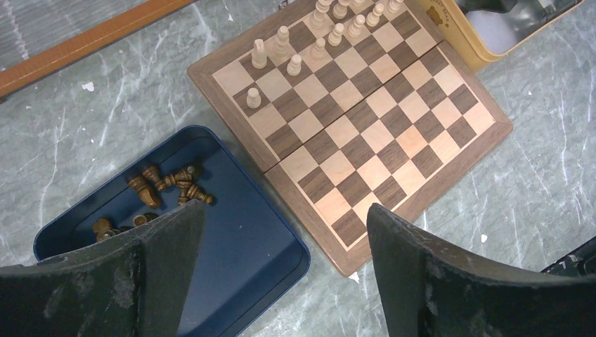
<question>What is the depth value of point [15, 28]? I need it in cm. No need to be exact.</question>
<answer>33cm</answer>
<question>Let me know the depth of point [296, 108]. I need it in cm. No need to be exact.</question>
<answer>34cm</answer>
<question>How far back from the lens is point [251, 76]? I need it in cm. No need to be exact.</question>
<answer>34cm</answer>
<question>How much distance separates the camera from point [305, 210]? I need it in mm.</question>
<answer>328mm</answer>
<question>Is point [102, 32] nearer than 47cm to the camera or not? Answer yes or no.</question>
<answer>Yes</answer>
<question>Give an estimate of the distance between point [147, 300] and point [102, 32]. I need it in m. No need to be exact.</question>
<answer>0.34m</answer>
